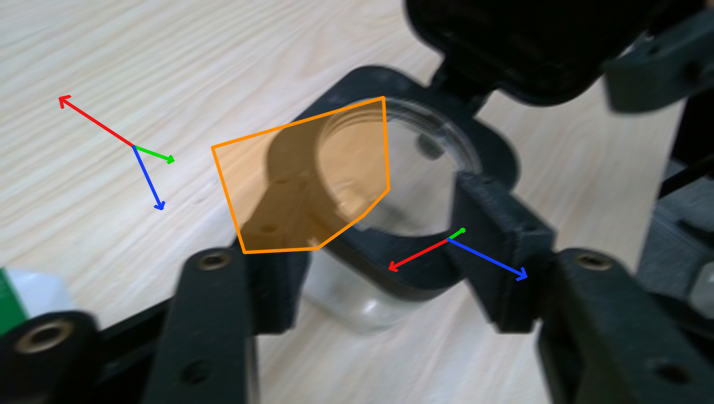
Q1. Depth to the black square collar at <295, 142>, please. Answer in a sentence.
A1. The estimated depth of the black square collar at <295, 142> from the camera is 10.5cm.

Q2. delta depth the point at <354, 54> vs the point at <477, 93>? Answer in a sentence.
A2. Taking the point at <477, 93> as the reference, the point at <354, 54> is farther away by 12.4cm.

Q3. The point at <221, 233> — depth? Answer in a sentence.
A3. Relative to the camera, the point at <221, 233> sits at a depth of 18.5cm.

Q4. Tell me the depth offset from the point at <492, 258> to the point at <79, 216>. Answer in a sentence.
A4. The depth of the point at <79, 216> exceeds that of the point at <492, 258> by 9.4cm.

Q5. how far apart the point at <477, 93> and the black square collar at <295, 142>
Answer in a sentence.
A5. As the crow flies, the point at <477, 93> to the black square collar at <295, 142> is 8.2cm.

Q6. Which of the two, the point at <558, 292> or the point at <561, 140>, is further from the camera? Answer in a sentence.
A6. When the point at <558, 292> and the point at <561, 140> are compared by camera distance, the farther is the point at <561, 140>.

